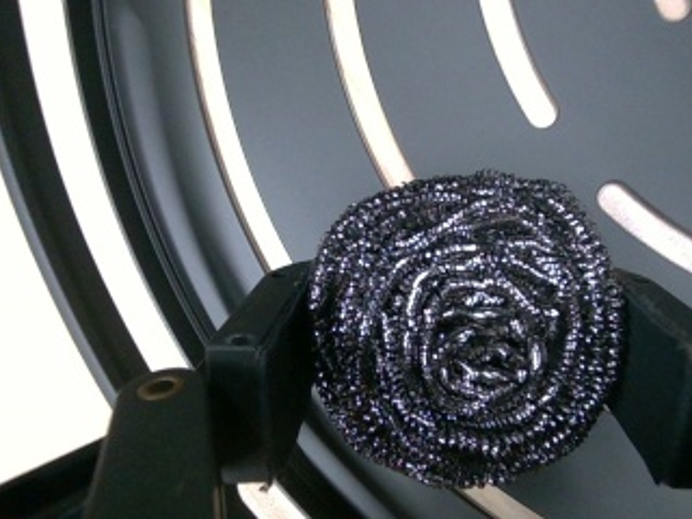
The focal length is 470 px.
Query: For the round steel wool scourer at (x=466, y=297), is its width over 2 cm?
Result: yes
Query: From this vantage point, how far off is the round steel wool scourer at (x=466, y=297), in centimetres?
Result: The depth is 6.6 cm.
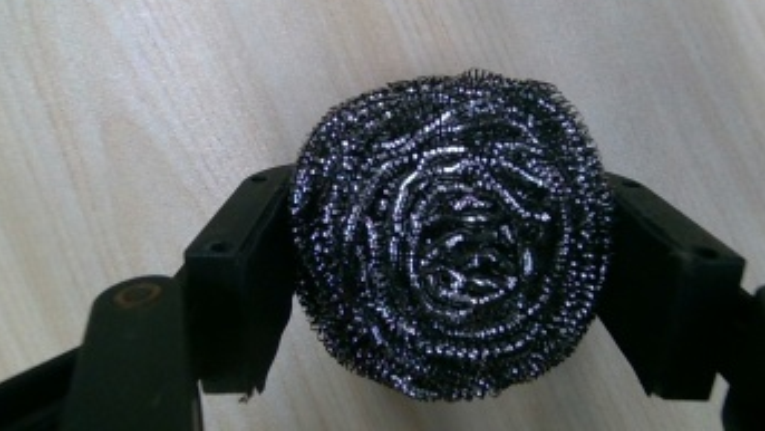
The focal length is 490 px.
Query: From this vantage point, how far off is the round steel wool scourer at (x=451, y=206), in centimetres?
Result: The depth is 6.5 cm.
